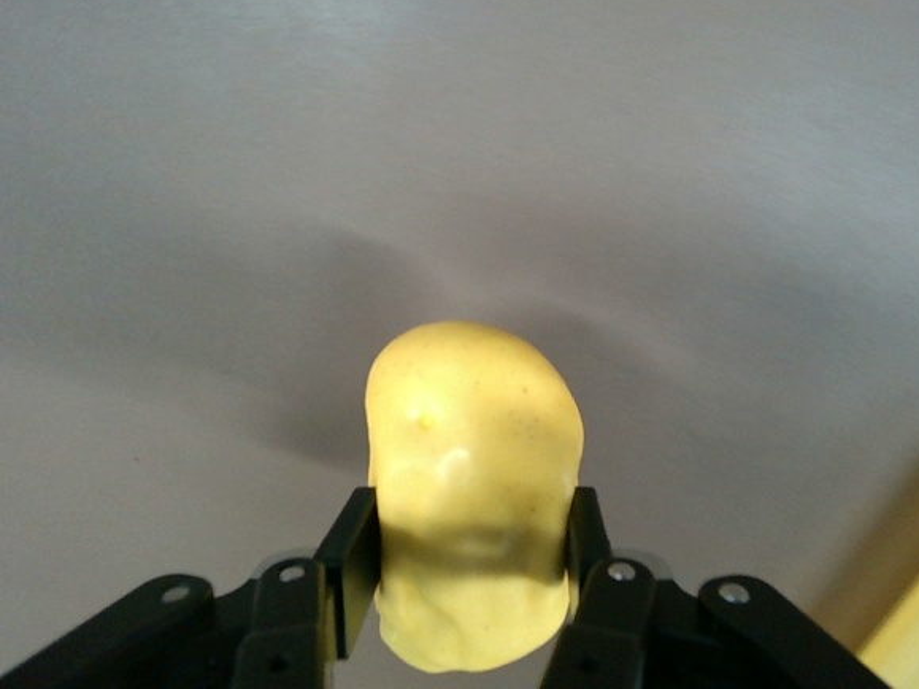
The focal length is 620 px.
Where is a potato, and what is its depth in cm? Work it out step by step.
Position in the image: (473, 419)
Endpoints: (379, 499), (572, 491)
Size in pixels = √((572 - 379)² + (499 - 491)²) = 193 px
True size ≈ 4.3 cm
Distance = focal length × true size / size in pixels = 620 × 4.3 / 193 = 13.8 cm
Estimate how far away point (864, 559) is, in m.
0.248
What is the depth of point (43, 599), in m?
0.255
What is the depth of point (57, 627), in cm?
25.9
